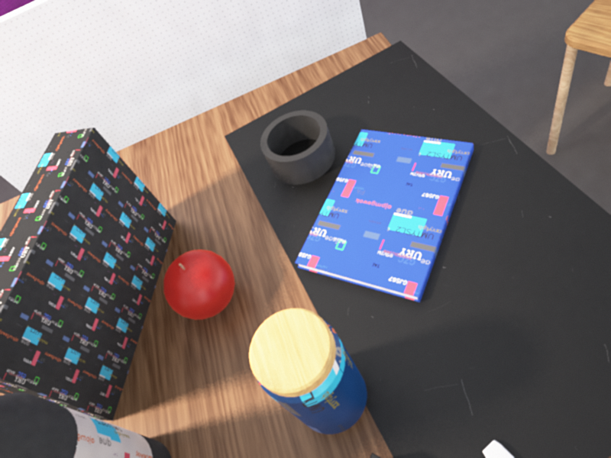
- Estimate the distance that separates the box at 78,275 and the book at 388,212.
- ~35.6 centimeters
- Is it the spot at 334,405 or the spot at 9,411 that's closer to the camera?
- the spot at 9,411
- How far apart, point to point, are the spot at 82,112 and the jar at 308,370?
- ~76.2 centimeters
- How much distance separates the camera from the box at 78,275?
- ~49.5 centimeters
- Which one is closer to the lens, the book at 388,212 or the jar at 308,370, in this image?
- the jar
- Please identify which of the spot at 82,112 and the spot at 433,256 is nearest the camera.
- the spot at 433,256
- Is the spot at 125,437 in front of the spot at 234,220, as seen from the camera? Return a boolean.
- true
